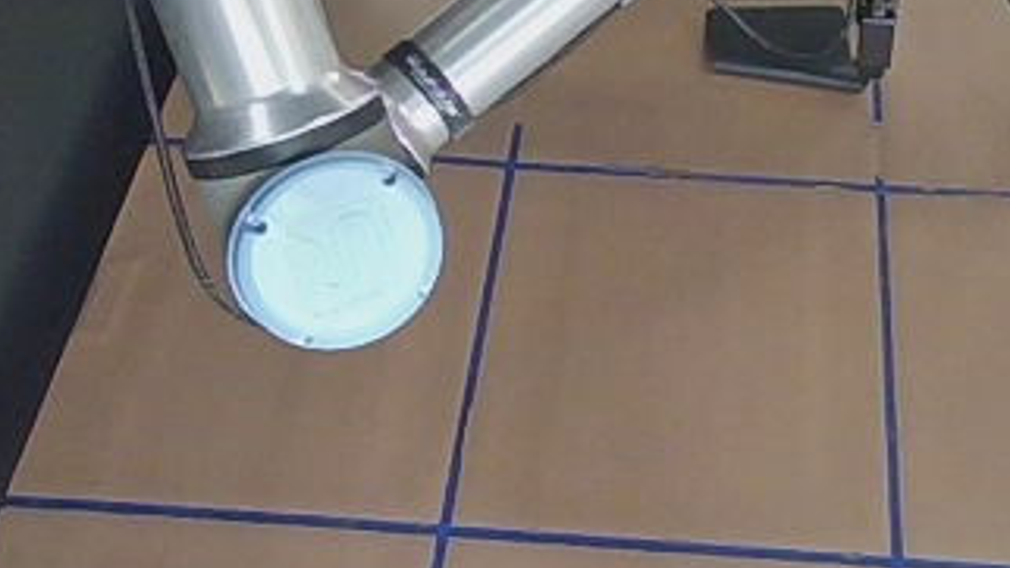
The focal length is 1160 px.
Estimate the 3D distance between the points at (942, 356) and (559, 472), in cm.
38.3
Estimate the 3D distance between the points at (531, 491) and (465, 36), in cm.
44.1
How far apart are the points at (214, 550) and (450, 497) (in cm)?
20.6
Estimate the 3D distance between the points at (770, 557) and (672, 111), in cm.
50.9
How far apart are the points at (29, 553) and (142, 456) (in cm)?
11.7
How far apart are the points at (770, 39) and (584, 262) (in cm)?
37.0
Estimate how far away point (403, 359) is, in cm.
112.0
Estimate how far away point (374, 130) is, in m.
0.654
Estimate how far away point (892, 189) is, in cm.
123.7
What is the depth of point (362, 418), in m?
1.083
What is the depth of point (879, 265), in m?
1.179
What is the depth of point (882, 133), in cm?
128.3
